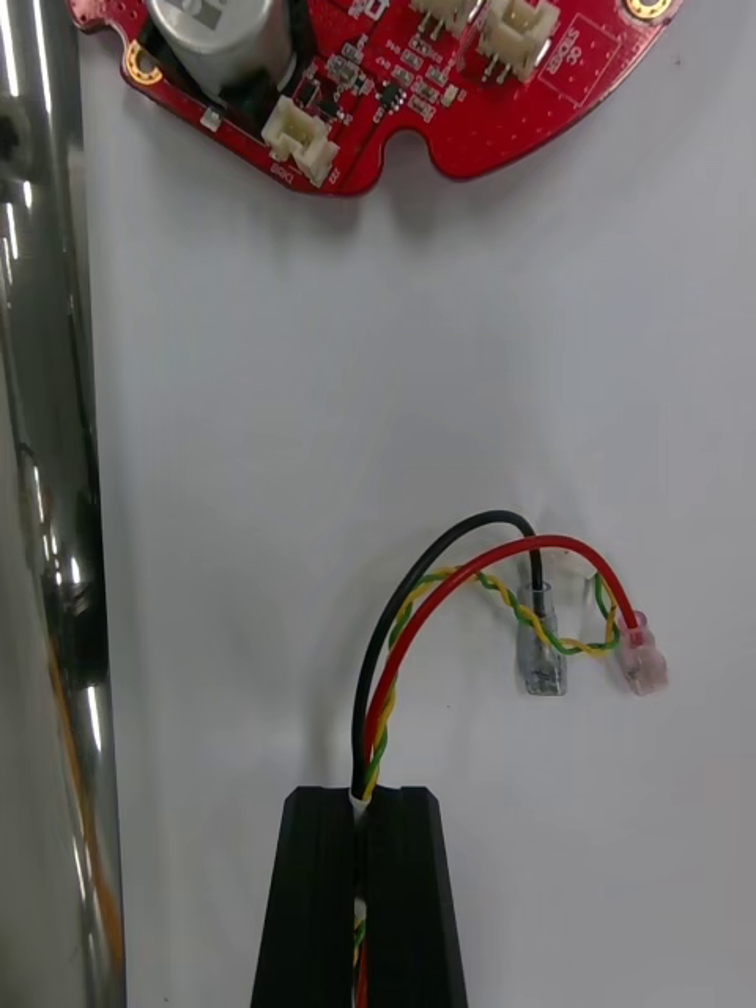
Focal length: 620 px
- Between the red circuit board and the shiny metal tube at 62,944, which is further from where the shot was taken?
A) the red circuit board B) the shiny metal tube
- B
